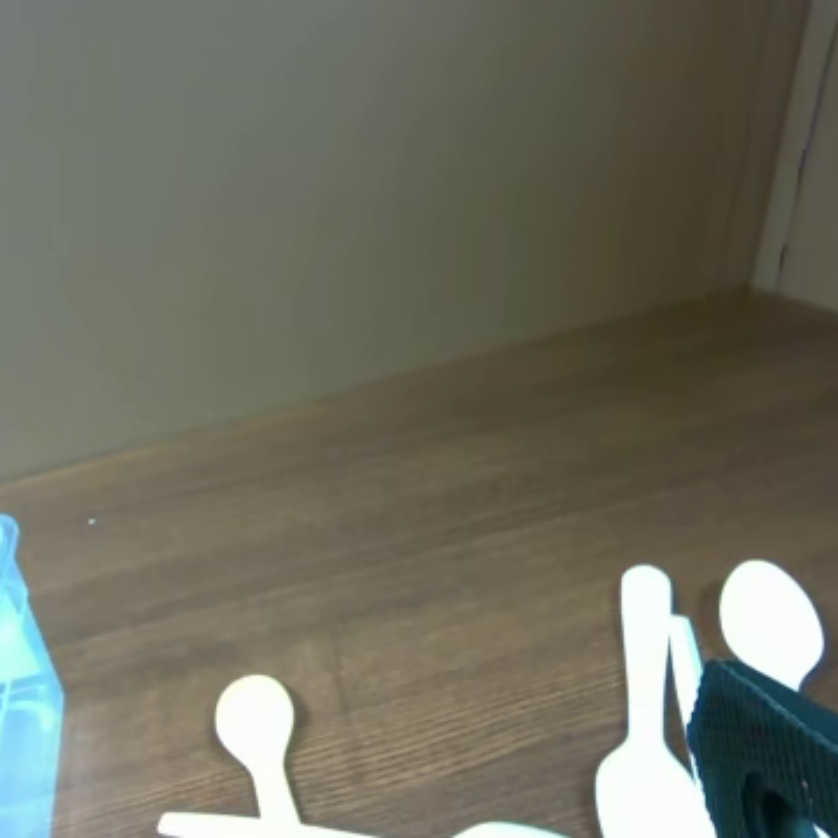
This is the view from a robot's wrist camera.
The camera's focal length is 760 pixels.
Suppose the wrist-camera picture is spun 180 degrees. Of the long white handle at (645, 583) or the white spoon at (252, 713), which ends up closer to the image's top?
Answer: the white spoon
Looking at this photo, which side of the long white handle at (645, 583) holds the white spoon at (252, 713), left or right?
Answer: left
Which way, left or right, would I slide the gripper in a photo edit to move it away from the long white handle at (645, 583)?
Answer: left
